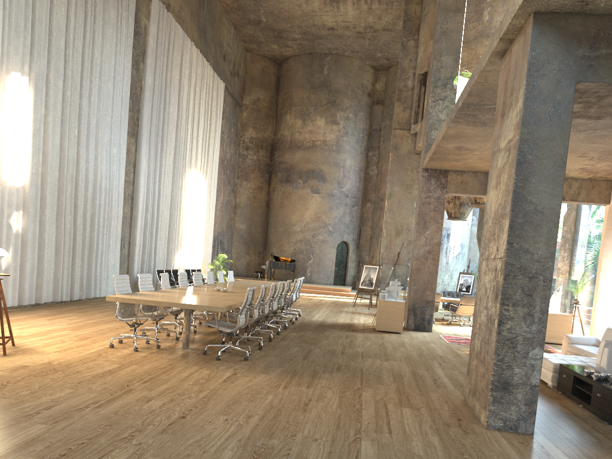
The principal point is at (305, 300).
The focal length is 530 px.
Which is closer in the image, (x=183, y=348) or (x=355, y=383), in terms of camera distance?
(x=355, y=383)

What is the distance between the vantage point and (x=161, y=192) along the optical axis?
1667cm

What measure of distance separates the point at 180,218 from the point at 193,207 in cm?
144

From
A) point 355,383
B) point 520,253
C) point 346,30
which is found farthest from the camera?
point 346,30

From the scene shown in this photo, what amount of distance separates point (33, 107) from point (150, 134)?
18.6 ft

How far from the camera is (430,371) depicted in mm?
7672

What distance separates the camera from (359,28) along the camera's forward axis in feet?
73.9

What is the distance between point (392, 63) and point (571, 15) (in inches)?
921

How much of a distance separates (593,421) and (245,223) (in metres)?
23.0

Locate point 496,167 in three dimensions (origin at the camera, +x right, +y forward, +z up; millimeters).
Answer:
(2024, 5567, 1415)

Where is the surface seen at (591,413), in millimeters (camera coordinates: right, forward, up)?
(3239, 5962, -1287)

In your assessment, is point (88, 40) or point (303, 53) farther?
point (303, 53)

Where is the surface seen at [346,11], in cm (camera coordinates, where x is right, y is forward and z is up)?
(162, 2115, 1163)

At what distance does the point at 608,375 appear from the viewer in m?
6.15

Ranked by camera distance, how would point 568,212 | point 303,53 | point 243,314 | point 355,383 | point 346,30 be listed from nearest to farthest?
point 355,383 → point 243,314 → point 568,212 → point 346,30 → point 303,53

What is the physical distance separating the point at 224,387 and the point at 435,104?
9.40 m

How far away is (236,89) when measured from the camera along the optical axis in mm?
25078

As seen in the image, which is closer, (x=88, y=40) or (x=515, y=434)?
(x=515, y=434)

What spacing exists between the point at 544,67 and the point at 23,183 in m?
9.27

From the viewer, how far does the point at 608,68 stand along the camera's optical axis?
469 cm

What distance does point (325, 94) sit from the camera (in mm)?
25662

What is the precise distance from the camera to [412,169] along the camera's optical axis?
62.9 feet

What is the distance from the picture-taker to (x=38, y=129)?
34.3 ft
